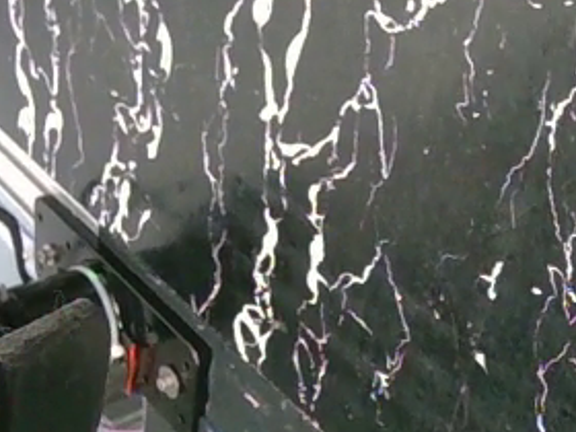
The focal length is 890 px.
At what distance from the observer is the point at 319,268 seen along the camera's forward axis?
1.330 feet

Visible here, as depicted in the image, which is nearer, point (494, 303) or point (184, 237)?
point (494, 303)

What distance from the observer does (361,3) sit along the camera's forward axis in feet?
1.138

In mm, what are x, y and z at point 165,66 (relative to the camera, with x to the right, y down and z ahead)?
(-61, -77, 470)

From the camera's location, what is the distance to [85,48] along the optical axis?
0.536 metres

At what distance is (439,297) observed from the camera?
0.348 m

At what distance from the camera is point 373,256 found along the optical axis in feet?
1.228

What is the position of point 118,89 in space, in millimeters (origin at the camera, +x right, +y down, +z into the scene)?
(-93, -71, 514)

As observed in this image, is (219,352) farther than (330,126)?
Yes

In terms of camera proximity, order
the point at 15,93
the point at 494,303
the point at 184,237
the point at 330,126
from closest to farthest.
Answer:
1. the point at 494,303
2. the point at 330,126
3. the point at 184,237
4. the point at 15,93

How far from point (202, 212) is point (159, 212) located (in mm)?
46

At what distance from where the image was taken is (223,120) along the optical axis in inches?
17.33

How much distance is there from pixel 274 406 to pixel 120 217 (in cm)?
15.9

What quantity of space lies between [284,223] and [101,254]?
19.6 centimetres

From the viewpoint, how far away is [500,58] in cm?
29.9

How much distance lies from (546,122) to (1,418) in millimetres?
221

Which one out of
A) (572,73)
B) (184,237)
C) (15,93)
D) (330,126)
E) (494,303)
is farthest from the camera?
(15,93)

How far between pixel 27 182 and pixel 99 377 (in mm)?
523

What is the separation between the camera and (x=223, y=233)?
463 millimetres

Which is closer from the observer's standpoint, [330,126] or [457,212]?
[457,212]

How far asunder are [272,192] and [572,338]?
169mm

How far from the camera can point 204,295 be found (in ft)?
1.613

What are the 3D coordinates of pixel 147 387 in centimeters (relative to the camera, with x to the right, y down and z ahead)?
(-8.5, 10.6, 56.6)
